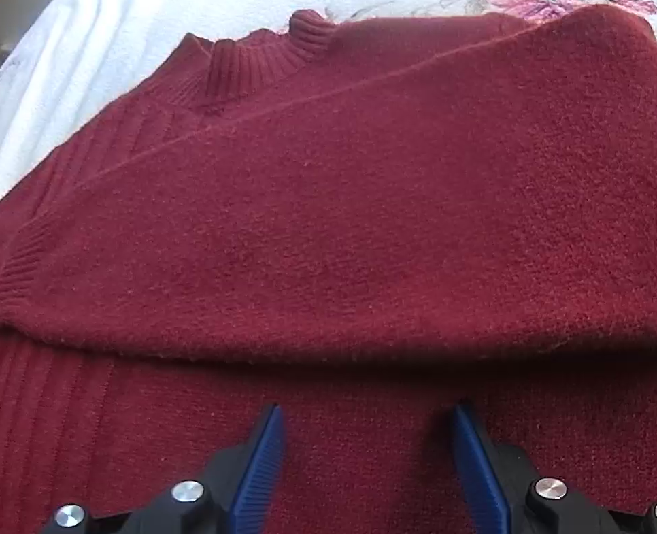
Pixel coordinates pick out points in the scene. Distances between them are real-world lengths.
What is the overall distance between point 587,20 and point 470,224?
12.5 centimetres

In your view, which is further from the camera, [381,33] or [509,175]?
[381,33]

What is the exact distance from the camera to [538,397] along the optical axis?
0.103 metres

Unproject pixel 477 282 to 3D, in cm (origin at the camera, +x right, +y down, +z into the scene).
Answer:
(4.4, 0.4, 11.8)

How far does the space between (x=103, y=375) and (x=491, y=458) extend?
151mm

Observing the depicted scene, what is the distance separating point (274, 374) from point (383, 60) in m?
0.169

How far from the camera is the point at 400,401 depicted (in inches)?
4.58

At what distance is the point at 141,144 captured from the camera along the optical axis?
0.243 meters

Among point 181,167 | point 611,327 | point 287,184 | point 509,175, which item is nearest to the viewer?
point 611,327

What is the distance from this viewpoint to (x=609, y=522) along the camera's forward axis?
0.057 m

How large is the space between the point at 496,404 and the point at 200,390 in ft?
0.325

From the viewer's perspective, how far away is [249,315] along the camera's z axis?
0.141 m

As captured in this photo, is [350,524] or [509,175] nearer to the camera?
[350,524]

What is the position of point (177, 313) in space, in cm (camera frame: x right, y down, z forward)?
(-5.8, 1.7, 15.2)

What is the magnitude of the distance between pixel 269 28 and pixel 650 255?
1.023 ft

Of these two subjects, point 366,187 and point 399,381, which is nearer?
point 399,381

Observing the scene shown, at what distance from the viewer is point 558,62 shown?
147 mm

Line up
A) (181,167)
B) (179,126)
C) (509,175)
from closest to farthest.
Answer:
(509,175), (181,167), (179,126)

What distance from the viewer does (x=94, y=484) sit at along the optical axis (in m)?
0.128

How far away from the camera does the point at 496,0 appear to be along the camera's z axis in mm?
228

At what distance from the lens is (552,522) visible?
5.8 centimetres

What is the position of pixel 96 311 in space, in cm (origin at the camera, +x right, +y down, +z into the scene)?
(-10.4, 1.7, 16.5)
